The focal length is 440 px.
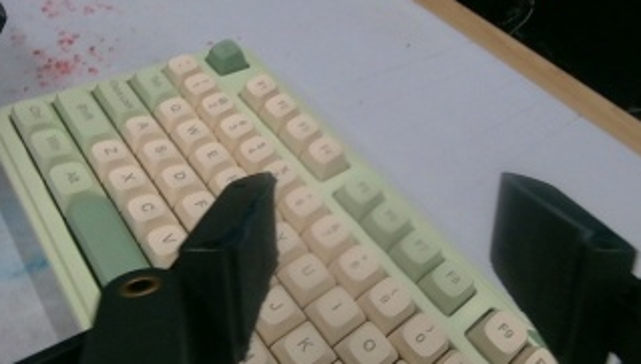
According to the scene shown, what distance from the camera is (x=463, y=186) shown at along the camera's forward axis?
10.68 inches

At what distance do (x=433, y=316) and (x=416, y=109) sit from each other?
7.37 inches

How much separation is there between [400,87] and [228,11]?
155 millimetres

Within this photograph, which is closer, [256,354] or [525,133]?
[256,354]

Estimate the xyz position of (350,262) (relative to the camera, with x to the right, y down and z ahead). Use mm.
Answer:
(13, 33, 178)

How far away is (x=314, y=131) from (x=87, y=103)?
0.366 feet

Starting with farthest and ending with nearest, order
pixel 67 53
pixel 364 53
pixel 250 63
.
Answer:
pixel 364 53 > pixel 67 53 > pixel 250 63

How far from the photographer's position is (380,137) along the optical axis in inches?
11.40

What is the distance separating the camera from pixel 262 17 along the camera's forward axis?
36.9 centimetres

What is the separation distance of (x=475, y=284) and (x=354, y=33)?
10.37 inches

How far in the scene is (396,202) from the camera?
0.657 feet

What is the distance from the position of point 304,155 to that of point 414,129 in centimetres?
11.4

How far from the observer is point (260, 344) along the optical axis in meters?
0.15

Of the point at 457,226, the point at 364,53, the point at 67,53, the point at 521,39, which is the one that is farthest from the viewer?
the point at 521,39

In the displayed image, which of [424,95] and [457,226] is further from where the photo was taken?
[424,95]

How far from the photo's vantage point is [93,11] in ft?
1.08

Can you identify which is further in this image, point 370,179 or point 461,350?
point 370,179

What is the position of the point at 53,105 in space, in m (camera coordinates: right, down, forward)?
(-0.132, -0.038, 0.227)

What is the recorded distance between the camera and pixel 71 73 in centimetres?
28.0

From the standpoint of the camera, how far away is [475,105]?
337 millimetres

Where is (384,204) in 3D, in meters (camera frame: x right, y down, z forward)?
(0.029, 0.010, 0.196)

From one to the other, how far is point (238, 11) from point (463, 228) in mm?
256

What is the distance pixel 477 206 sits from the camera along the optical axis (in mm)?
261
